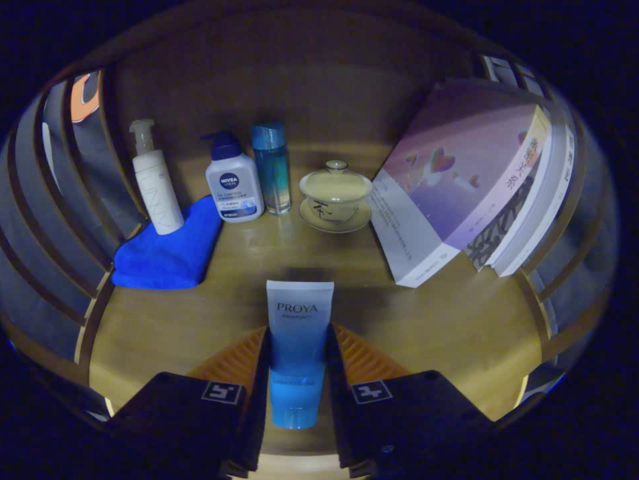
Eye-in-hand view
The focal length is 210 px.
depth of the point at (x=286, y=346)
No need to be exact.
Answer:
12 cm.
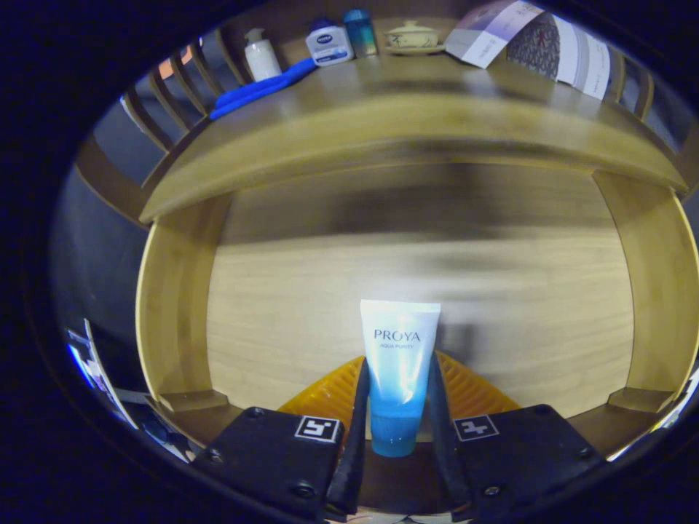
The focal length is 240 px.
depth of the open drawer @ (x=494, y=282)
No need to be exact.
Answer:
17 cm.
